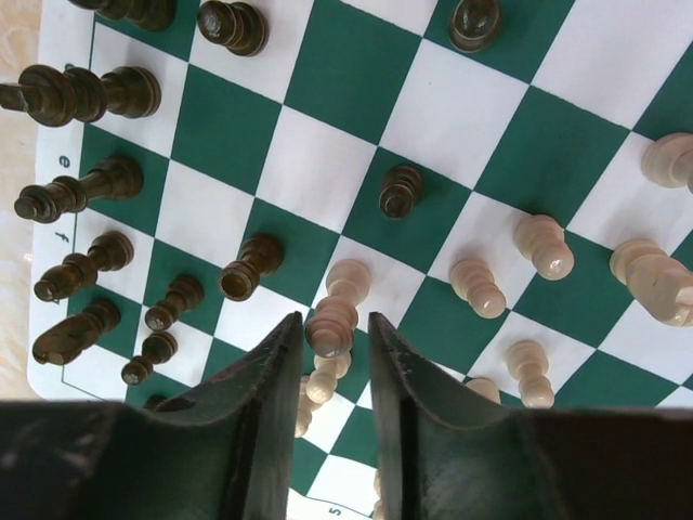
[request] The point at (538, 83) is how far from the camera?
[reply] 134 millimeters
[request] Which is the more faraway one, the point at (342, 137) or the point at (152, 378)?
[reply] The point at (152, 378)
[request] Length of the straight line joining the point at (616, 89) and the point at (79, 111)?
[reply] 164 millimeters
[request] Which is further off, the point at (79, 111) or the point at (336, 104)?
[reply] The point at (336, 104)
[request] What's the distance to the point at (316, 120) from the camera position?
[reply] 151 millimeters
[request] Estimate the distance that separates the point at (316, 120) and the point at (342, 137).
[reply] 11 millimeters
